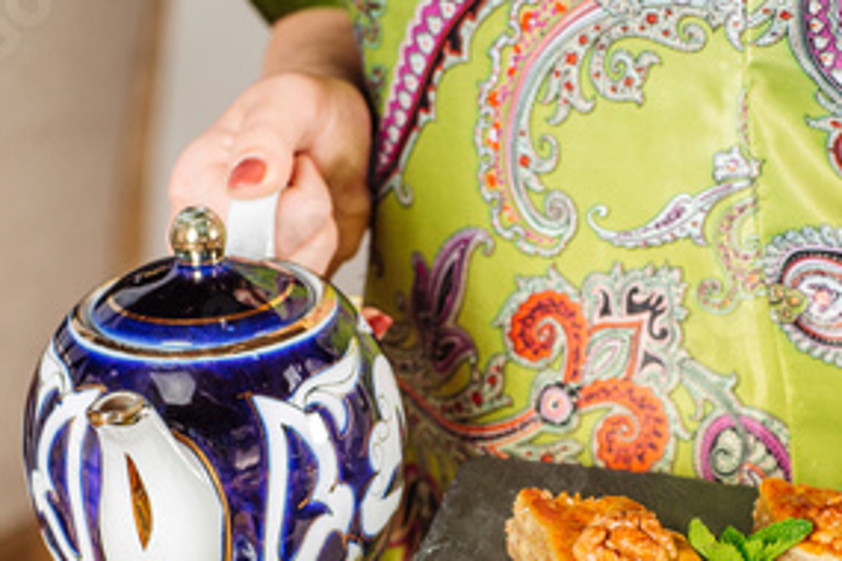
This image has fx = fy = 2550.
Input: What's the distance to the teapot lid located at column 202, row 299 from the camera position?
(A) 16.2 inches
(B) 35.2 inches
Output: B
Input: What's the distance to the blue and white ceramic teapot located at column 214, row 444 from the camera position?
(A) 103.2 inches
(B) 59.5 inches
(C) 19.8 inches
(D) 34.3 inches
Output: D
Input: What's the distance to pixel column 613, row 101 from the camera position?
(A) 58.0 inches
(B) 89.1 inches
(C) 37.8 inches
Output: C
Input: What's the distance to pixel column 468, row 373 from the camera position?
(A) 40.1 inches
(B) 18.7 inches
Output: A
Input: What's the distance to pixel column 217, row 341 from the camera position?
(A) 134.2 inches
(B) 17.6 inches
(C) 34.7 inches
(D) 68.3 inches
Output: C
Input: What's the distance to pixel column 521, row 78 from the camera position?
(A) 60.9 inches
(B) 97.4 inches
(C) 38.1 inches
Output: C
